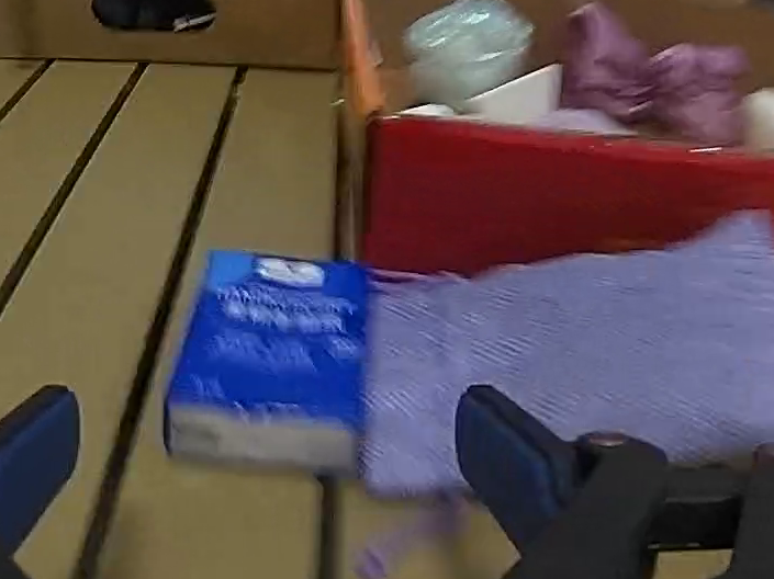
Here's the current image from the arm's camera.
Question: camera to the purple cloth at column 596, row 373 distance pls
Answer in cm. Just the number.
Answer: 20.3

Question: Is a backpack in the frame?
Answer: nope

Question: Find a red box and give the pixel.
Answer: column 661, row 185

